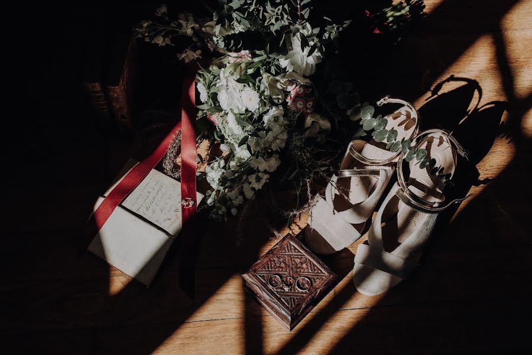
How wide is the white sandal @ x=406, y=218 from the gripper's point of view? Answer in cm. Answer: 7.4 cm
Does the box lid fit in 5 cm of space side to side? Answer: no
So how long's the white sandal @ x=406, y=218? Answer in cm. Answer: 23.8 cm
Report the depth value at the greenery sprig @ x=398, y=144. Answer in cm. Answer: 78.1 cm
